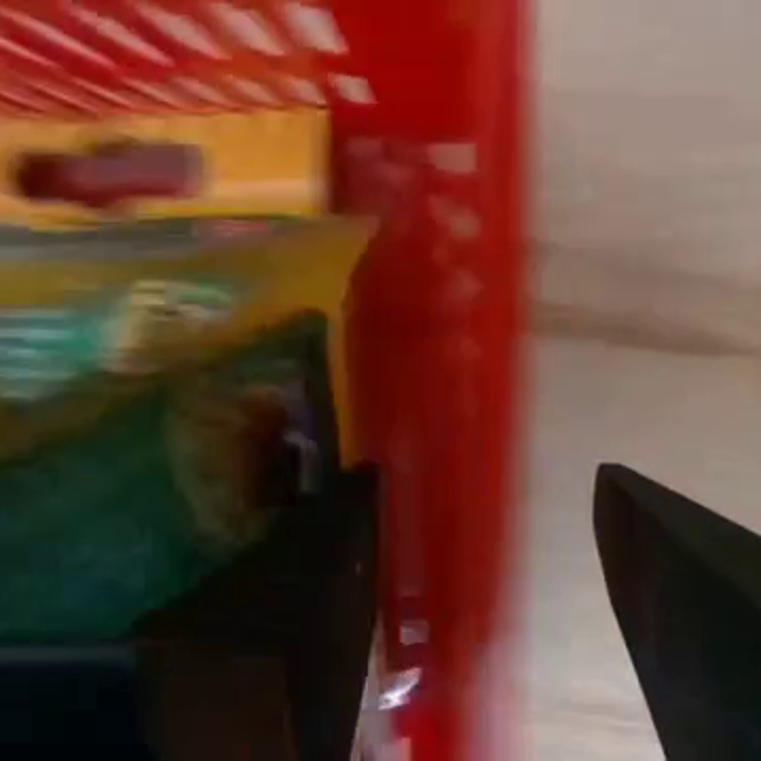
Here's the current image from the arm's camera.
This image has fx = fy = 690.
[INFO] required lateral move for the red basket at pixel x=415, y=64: left
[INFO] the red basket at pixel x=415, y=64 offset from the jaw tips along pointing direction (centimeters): 2.8
